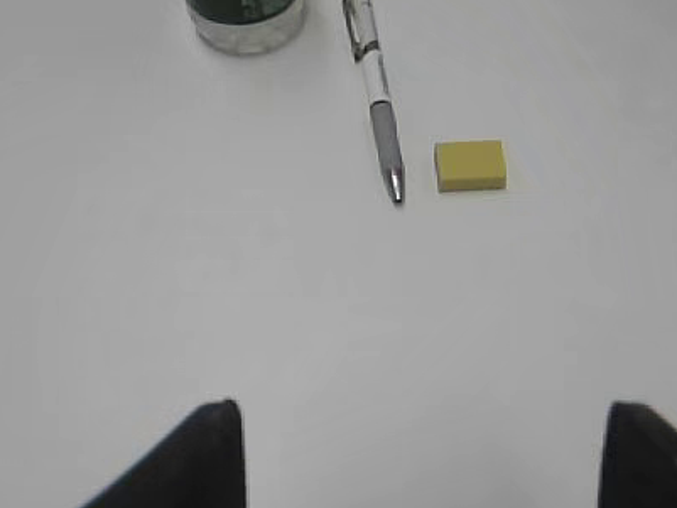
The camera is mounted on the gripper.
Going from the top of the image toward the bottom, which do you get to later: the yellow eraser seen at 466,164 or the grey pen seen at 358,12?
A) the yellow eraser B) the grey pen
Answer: A
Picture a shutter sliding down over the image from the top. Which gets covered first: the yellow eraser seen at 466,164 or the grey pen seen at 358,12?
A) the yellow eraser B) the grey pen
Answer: B
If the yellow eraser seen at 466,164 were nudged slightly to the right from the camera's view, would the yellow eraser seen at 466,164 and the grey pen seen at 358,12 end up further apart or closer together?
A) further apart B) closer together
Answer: A
